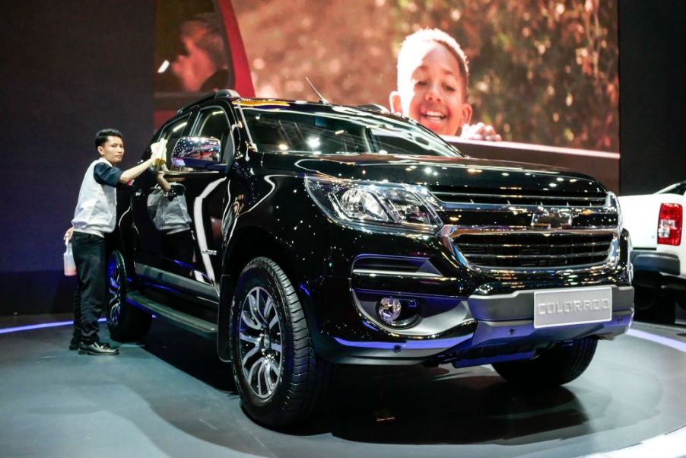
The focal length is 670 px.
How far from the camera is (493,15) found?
809cm

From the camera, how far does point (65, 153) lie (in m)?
5.88

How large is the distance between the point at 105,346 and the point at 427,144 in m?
2.48

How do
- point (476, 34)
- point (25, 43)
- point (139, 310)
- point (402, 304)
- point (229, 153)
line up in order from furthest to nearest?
point (476, 34) > point (25, 43) > point (139, 310) > point (229, 153) > point (402, 304)

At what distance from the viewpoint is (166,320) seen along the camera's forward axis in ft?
12.3

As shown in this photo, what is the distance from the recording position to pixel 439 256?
2441 mm

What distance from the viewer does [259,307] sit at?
2877 mm

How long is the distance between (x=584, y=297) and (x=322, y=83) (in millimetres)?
4708

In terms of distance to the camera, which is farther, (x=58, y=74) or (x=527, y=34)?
(x=527, y=34)

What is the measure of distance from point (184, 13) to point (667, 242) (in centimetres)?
463

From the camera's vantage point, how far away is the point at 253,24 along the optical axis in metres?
6.47

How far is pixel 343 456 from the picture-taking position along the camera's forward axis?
8.27 ft

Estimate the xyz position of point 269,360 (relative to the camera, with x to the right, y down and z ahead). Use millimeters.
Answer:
(-312, 562, 2848)

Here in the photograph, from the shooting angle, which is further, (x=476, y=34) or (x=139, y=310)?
(x=476, y=34)

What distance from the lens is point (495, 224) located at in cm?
257

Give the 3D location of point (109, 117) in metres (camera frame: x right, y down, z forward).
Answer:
(-2.11, -1.01, 6.05)

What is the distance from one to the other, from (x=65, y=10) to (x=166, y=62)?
949mm

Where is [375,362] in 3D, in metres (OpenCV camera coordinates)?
(0.12, 0.49, 2.47)

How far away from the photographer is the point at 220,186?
10.8 feet

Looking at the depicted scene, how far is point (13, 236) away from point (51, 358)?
1893 millimetres

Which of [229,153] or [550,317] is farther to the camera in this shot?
[229,153]

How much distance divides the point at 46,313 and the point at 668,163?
329 inches

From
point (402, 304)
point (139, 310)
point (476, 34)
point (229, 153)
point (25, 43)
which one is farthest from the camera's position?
point (476, 34)
